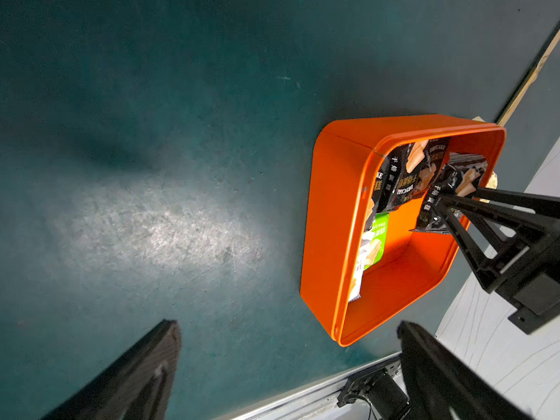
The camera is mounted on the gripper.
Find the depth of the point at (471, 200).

approximately 20.0 cm

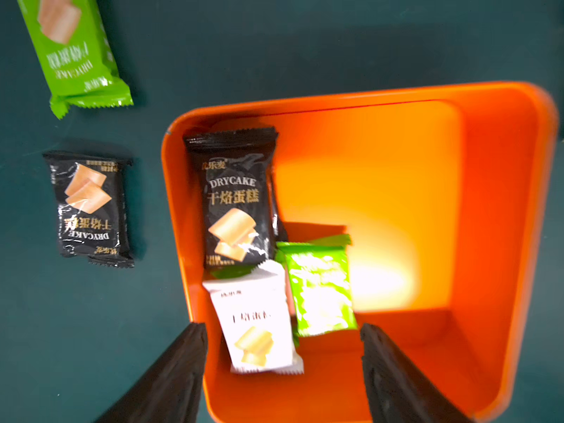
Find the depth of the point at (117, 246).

approximately 17.4 cm

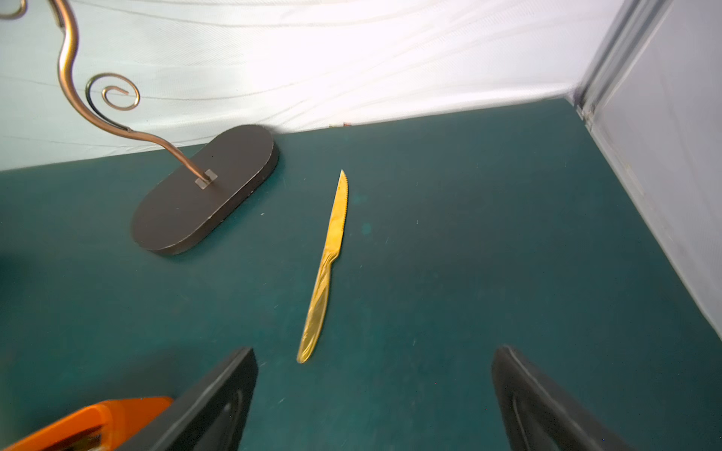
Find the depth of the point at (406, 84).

approximately 37.8 cm

